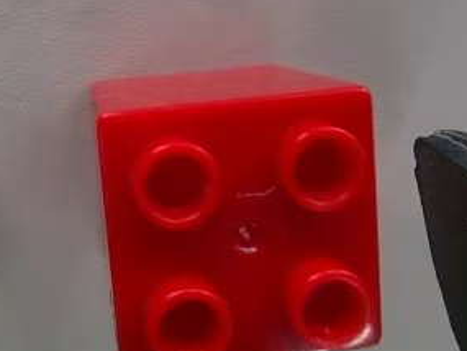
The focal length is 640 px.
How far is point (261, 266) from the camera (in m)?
0.084
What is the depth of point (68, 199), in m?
0.105
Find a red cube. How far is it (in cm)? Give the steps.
Location: (240, 215)
Opposite edges: (106, 231), (375, 204)
Size in the image = √((375 - 106)² + (231 - 204)²) = 270 px
Physical size ≈ 3.6 cm
Distance = focal length × physical size / size in the image = 640 × 3.6 / 270 = 8.5 cm
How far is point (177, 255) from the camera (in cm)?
8.3
